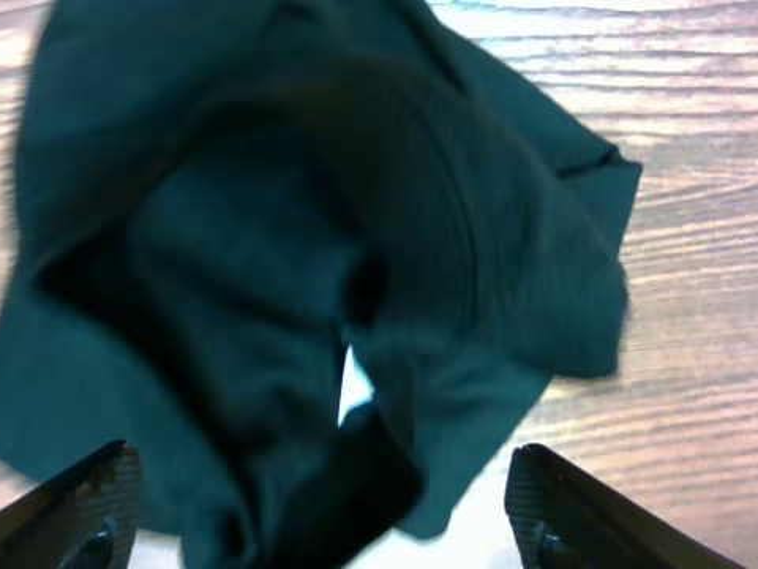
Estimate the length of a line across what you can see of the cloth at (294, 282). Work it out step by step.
Actual size ≈ 26.2 cm
Endpoints: (19, 237), (619, 336)
Size in pixels = √((619 − 19)² + (336 − 237)²) = 608 px
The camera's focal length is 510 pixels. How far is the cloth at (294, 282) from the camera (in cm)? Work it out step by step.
Distance = focal length × actual size / size in pixels = 510 × 26.2 / 608 = 22.0 cm
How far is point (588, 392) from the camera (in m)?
0.241
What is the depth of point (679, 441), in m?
0.251
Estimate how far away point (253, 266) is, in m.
0.213
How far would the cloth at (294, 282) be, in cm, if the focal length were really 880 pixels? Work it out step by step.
Distance = focal length × actual size / size in pixels = 880 × 26.2 / 608 = 37.9 cm
